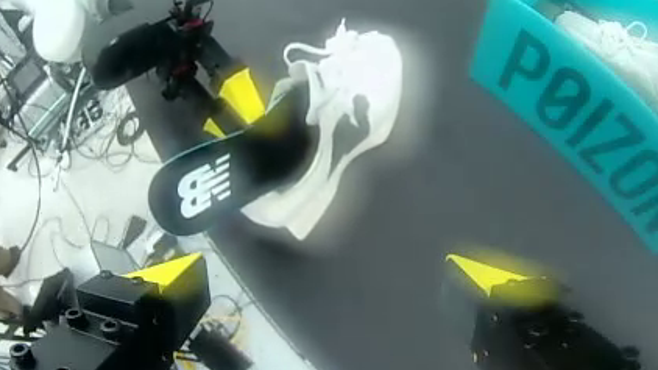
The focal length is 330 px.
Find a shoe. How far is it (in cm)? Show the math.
Location: (351, 75)
Opposite edges: (298, 237), (355, 31)
Size in the image = sqrt((355 - 298)^2 + (237 - 31)^2) = 214 px
Real size ≈ 25.2 cm
Depth = focal length * real size / size in the image = 330 * 25.2 / 214 = 38.9 cm
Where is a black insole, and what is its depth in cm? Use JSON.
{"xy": [217, 177], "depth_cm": 23.8}
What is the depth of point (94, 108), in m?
1.525
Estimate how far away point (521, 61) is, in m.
0.330
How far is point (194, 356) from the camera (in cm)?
83.7
